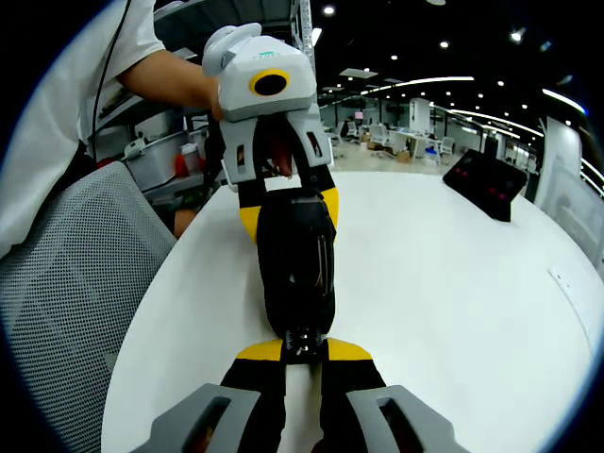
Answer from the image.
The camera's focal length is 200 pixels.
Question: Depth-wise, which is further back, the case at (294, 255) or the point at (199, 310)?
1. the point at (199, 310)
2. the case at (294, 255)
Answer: 1

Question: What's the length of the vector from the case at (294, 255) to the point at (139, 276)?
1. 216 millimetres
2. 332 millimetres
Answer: 1

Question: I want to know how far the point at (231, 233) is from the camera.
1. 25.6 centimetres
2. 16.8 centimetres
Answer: 1

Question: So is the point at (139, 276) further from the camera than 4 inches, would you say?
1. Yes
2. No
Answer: 1

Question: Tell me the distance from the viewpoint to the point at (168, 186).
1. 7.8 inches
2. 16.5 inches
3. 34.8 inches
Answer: 3

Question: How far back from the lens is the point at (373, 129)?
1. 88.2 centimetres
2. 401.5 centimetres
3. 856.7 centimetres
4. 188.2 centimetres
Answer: 2

